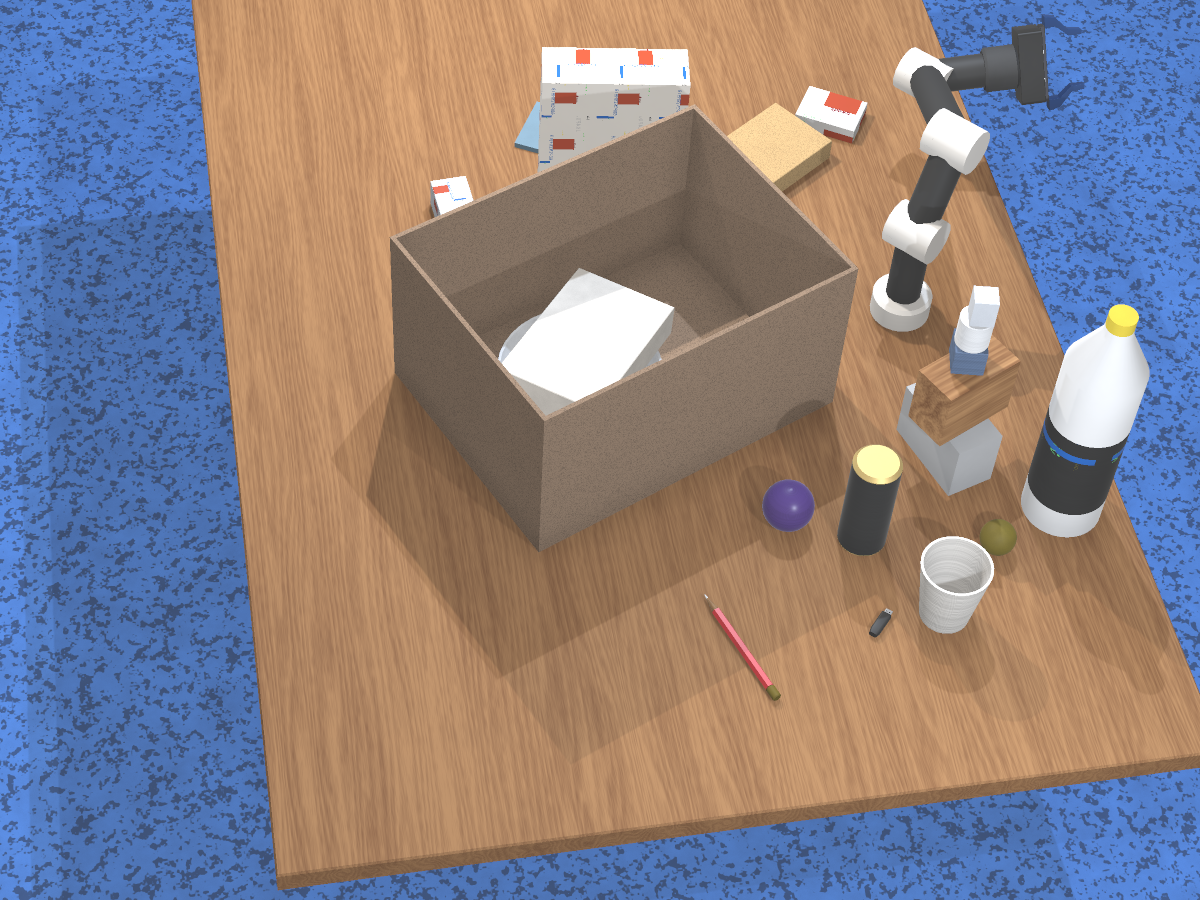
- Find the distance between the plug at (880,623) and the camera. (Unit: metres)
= 2.40
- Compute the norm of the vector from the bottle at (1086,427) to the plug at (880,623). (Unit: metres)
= 0.30
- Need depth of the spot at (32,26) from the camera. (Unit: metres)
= 4.05
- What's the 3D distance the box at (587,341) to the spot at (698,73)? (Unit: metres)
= 0.57
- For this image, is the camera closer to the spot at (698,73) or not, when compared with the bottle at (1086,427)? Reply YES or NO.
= NO
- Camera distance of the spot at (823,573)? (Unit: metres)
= 2.44
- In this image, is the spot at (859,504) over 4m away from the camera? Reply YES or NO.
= NO
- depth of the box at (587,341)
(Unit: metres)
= 2.52
